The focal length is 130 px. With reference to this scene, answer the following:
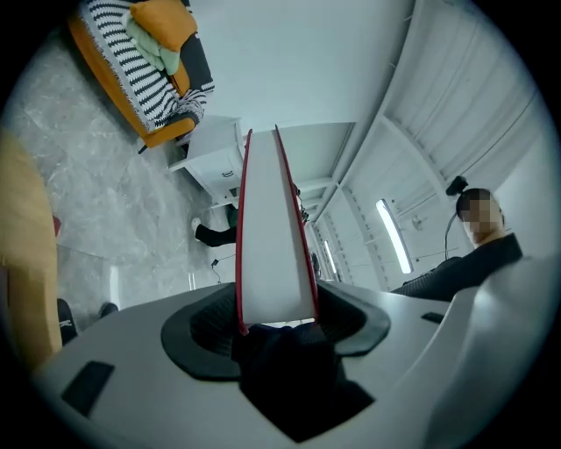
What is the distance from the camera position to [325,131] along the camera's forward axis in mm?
1789

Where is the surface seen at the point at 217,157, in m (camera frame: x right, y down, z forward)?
(-0.591, -0.622, 1.142)

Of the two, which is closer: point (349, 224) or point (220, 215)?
point (220, 215)

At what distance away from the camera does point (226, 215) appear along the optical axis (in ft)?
8.534

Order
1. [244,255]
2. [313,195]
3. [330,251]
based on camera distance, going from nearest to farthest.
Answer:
[244,255]
[313,195]
[330,251]

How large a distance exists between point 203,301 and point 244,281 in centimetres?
2.9

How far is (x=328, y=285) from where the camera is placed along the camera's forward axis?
0.249 ft

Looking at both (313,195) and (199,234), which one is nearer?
(199,234)

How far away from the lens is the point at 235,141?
1093 mm

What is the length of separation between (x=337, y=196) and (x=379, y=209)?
168.3 centimetres

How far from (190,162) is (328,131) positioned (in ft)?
6.576

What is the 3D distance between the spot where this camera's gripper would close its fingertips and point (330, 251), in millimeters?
4853

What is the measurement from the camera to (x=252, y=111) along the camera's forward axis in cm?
119.8

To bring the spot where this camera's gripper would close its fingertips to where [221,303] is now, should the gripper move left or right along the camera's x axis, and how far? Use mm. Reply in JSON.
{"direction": "left", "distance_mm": 40}

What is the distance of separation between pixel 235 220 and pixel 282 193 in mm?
2607

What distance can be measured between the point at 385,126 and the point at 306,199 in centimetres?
272.8

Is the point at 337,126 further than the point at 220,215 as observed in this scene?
No

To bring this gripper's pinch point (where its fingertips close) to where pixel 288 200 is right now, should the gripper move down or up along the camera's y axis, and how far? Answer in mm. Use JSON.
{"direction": "up", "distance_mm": 70}

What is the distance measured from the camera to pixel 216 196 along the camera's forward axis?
5.688ft

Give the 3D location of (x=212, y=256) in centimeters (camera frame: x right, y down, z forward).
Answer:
(-88.8, 46.9, 163.4)

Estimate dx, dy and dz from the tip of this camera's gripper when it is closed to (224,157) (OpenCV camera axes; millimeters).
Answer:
(-534, -680, 1054)

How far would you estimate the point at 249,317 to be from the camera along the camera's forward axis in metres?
0.070

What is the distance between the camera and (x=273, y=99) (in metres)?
1.117

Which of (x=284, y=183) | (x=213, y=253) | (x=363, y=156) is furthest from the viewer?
(x=363, y=156)

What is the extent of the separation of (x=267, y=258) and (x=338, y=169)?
3.154 m

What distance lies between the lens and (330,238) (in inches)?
169.83

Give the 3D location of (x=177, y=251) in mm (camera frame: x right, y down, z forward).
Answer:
(-907, 267, 1001)
